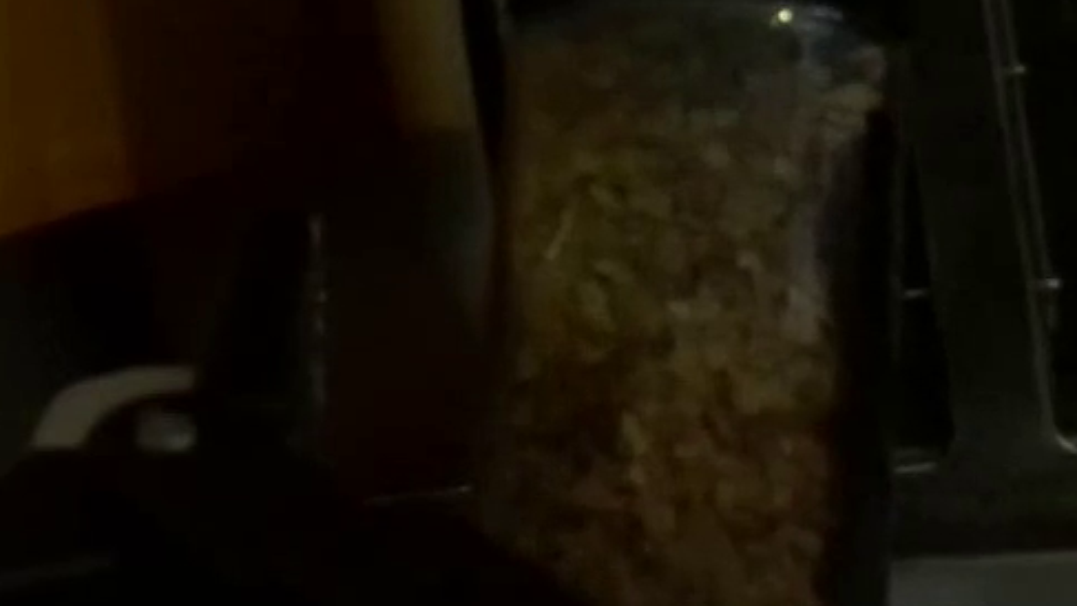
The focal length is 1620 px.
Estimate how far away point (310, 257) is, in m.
0.15
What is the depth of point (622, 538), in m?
0.16
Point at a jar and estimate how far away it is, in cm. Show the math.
Location: (695, 299)
Opposite edges: (501, 245), (890, 260)
Apparent size = √((890 − 501)² + (260 − 245)²) = 389 px
Real size ≈ 4.0 cm
Distance from the camera = focal length × real size / apparent size = 1620 × 4.0 / 389 = 16.7 cm
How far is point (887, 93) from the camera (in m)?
0.17
